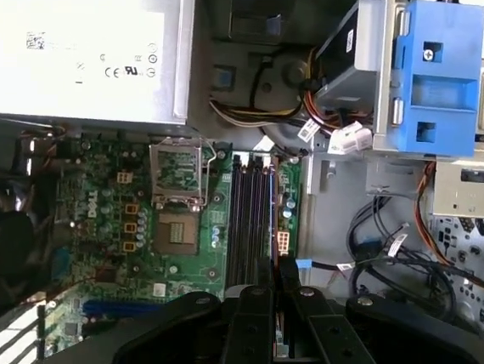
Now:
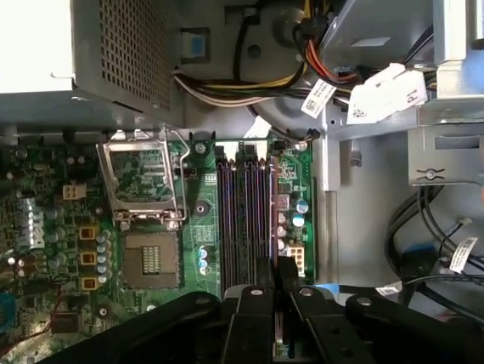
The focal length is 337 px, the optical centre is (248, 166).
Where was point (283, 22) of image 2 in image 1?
[289, 67]
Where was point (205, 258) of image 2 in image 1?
[217, 235]
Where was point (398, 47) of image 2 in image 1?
[366, 103]
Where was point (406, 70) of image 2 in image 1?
[362, 128]
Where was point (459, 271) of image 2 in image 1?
[393, 256]
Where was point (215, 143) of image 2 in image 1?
[232, 152]
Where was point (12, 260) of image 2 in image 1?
[72, 224]
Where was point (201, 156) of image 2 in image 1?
[221, 160]
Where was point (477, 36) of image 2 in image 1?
[393, 122]
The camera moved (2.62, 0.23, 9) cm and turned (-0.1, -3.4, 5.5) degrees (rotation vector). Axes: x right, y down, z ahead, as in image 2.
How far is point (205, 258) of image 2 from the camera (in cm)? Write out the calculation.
Same point in image 1: (217, 235)
Lens distortion: small
Without the rotation = (217, 235) rotated by (0.1, 3.4, -5.5) degrees = (244, 236)
Disparity in x = 244 - 205 = 39 px
Pixels from centre = 244 - 248 = -4 px
Depth = (focal length × move right - pixels from centre × move ahead) / disparity = (337 × 2.62 - (-4) × 9) / 39 = (882.94 - (-36)) / 39 = 918.94 / 39 = 23.6 cm
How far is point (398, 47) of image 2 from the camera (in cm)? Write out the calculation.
Same point in image 1: (366, 103)
Lens distortion: small
Without the rotation = (366, 103) rotated by (0.1, 3.4, -5.5) degrees = (382, 89)
Disparity in y = 89 - 47 = 42 px
Pixels from centre = 89 - 166 = -77 px
Depth = (focal length × move down - pixels from centre × move ahead) / disparity = (337 × 0.23 - (-77) × 9) / 42 = (77.51 - (-693)) / 42 = 770.51 / 42 = 18.3 cm
